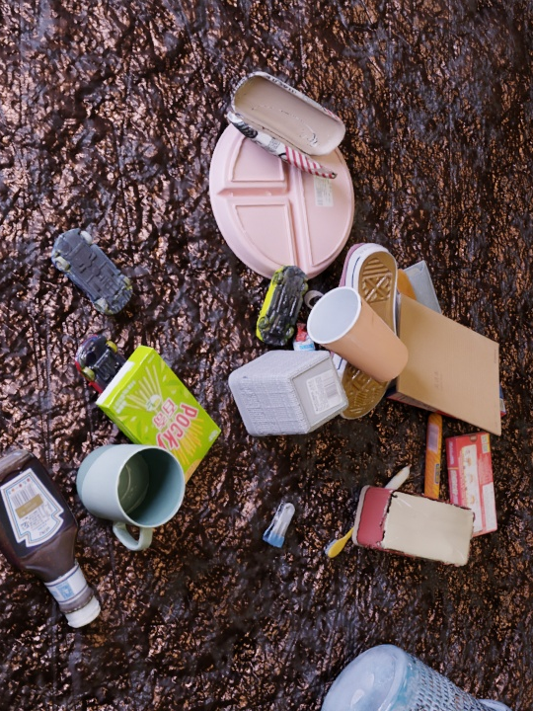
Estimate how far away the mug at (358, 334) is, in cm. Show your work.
Opposite edges: (322, 296), (396, 378)
Actual span ≈ 13.6 cm
Span in the image = √((396 − 322)² + (378 − 296)²) = 110 px
Focal length ≈ 910 px
Distance from the camera = focal length × actual span ÷ span in the image = 910 × 13.6 ÷ 110 = 112.5 cm
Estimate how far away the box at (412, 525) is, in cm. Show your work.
Opposite edges: (355, 513), (471, 537)
Actual span ≈ 16.1 cm
Span in the image = √((471 − 355)² + (537 − 513)²) = 118 px
Distance from the camera = focal length × actual span ÷ span in the image = 910 × 16.1 ÷ 118 = 124.2 cm
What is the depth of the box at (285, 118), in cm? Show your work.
Opposite edges: (226, 108), (336, 174)
Actual span ≈ 15.7 cm
Span in the image = √((336 − 226)² + (174 − 108)²) = 128 px
Distance from the camera = focal length × actual span ÷ span in the image = 910 × 15.7 ÷ 128 = 111.6 cm
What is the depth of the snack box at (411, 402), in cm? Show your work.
Opposite edges: (387, 398), (506, 402)
Actual span ≈ 17.4 cm
Span in the image = √((506 − 387)² + (402 − 398)²) = 119 px
Distance from the camera = focal length × actual span ÷ span in the image = 910 × 17.4 ÷ 119 = 133.1 cm
